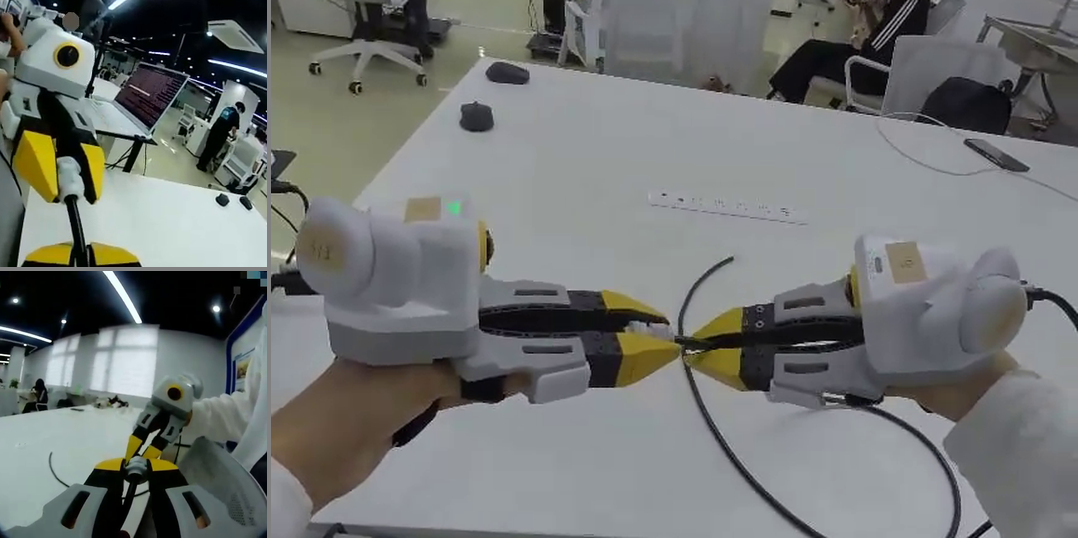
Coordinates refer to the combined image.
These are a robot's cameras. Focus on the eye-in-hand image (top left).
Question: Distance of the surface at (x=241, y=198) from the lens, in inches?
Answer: That's 37.1 in.

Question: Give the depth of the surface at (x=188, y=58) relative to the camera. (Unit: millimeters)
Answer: The surface at (x=188, y=58) sits about 5472 mm away.

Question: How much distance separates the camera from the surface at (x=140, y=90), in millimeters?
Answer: Somewhere near 775 mm.

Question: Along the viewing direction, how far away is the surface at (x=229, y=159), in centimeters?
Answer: 263.9 cm, roughly.

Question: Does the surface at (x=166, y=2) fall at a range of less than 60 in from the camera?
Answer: Yes

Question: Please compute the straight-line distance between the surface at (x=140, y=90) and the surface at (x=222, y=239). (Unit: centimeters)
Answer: Roughly 62.7 cm in a straight line.

